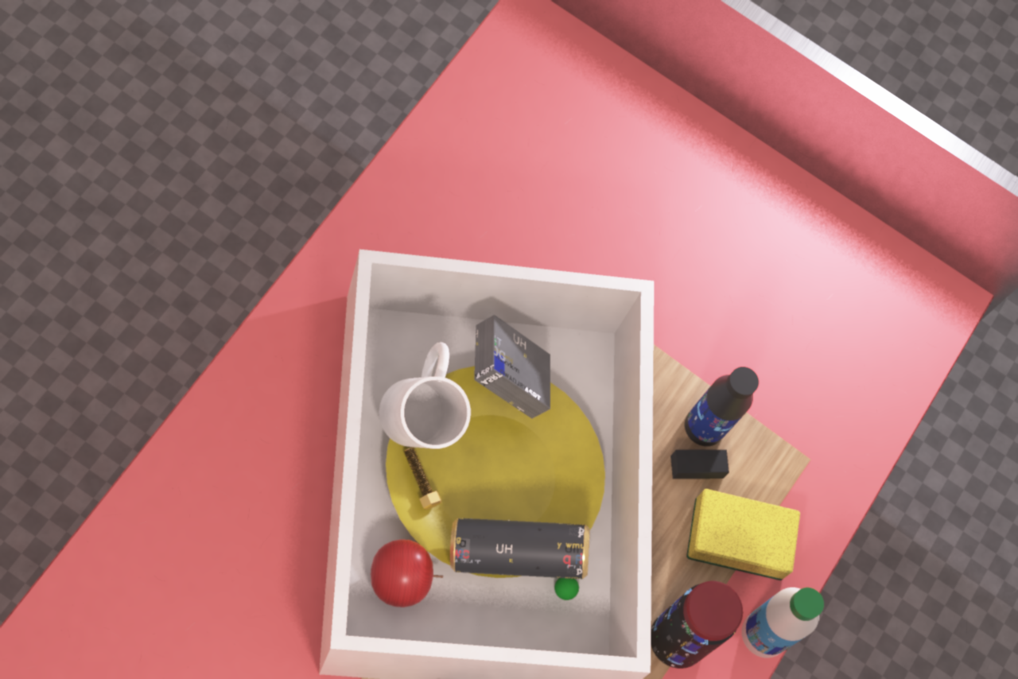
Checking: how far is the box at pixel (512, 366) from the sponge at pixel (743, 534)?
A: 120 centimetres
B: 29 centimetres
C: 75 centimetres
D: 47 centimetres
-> B
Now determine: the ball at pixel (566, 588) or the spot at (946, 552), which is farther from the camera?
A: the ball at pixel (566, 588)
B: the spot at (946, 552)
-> B
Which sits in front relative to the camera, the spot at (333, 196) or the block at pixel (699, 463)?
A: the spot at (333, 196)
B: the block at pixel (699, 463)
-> B
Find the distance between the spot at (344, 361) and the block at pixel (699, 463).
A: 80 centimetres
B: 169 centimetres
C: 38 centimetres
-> C
